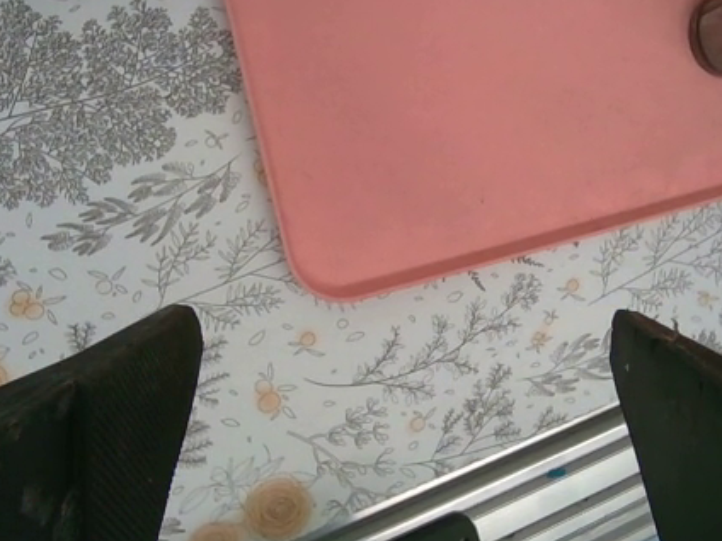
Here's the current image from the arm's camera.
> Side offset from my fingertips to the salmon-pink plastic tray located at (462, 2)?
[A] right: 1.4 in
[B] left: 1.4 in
A
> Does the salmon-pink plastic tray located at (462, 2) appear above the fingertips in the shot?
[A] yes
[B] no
A
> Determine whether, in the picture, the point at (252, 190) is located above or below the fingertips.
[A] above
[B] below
A
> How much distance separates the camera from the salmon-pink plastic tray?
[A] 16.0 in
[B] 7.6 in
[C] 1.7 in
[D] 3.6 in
A
